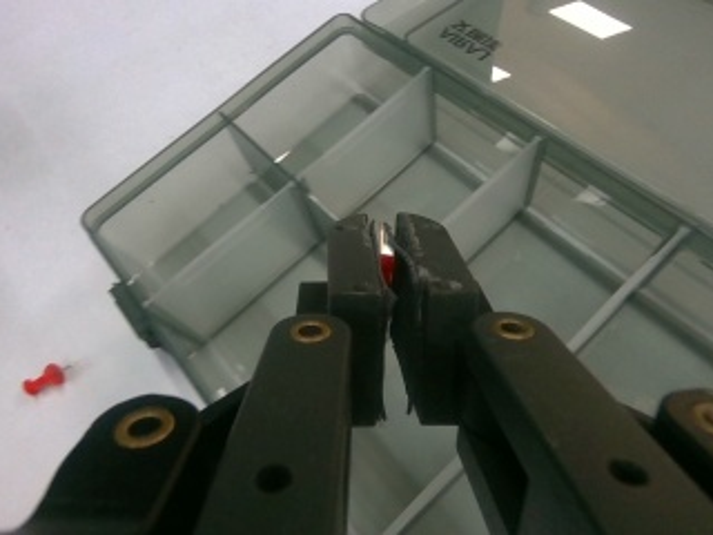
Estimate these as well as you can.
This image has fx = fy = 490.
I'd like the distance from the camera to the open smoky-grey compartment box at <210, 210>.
about 21.0 centimeters
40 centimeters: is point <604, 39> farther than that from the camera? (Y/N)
N
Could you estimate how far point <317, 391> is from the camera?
about 6.1 centimeters
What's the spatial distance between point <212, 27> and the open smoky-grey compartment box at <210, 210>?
about 12.5 centimeters
